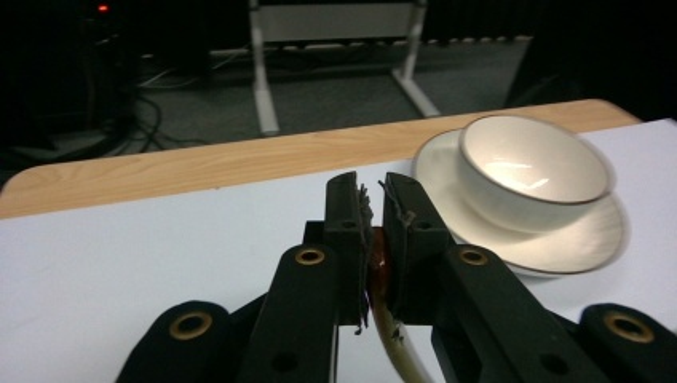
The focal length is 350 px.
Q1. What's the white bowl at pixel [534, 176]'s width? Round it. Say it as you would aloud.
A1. Eleven centimetres.

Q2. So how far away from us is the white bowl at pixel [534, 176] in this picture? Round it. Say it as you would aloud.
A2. Thirty-one centimetres.

